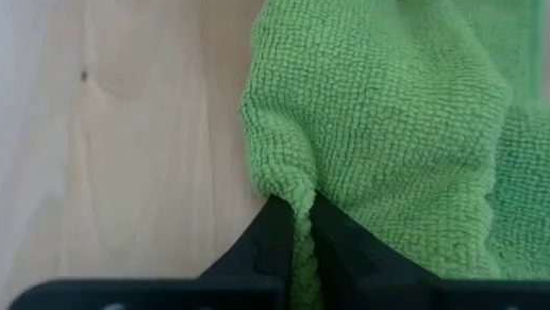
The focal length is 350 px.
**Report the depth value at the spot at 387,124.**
105 millimetres

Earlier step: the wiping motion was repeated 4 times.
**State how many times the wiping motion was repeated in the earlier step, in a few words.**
4 times

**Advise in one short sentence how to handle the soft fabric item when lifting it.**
Keep a firm pinch on the bunched fabric and lift slowly so it doesn't slip out.

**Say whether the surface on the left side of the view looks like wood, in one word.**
Yes

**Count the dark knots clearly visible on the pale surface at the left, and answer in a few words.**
One dark knot

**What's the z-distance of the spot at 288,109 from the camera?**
108 millimetres

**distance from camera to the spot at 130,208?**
97 millimetres

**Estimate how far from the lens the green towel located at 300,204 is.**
93 millimetres

